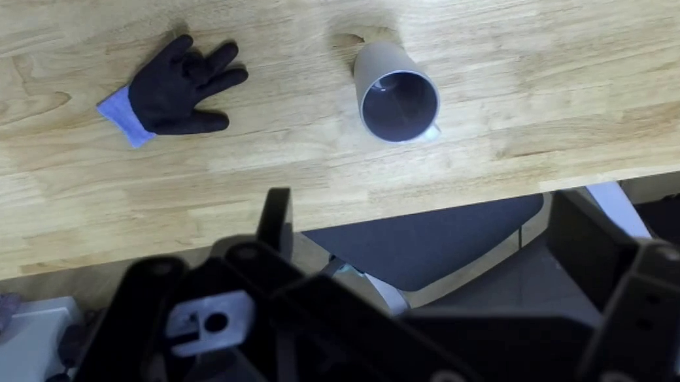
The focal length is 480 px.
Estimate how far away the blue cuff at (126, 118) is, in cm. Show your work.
Actual size ≈ 7.4 cm
Edges: (110, 95), (143, 144)
Apparent size = √((143 − 110)² + (144 − 95)²) = 59 px
Depth = focal length × actual size / apparent size = 480 × 7.4 / 59 = 60.2 cm
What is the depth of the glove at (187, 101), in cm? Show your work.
Actual size ≈ 11.4 cm
Edges: (151, 60), (214, 131)
Apparent size = √((214 − 151)² + (131 − 60)²) = 95 px
Depth = focal length × actual size / apparent size = 480 × 11.4 / 95 = 57.6 cm
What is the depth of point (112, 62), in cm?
58.2
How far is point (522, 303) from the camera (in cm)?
95.6
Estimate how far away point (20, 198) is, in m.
0.66
